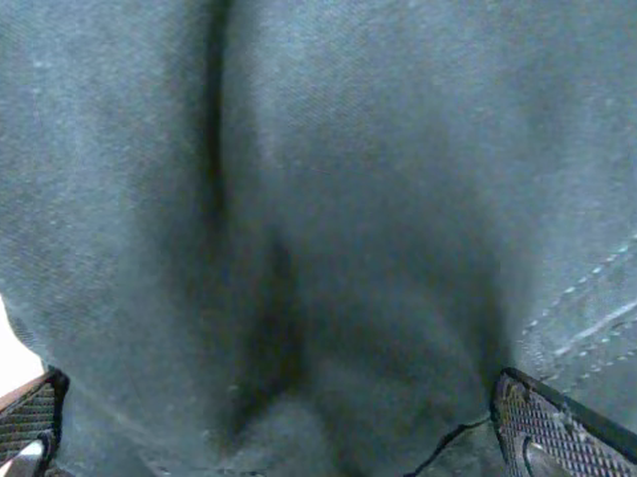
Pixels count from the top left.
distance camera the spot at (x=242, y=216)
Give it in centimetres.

8.7 centimetres

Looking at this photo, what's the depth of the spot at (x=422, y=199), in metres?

0.093 metres

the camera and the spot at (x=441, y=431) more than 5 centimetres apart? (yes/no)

Yes

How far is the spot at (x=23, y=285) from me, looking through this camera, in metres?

0.080 metres

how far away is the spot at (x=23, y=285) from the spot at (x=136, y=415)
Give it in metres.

0.036 metres

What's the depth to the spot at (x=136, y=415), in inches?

3.6 inches

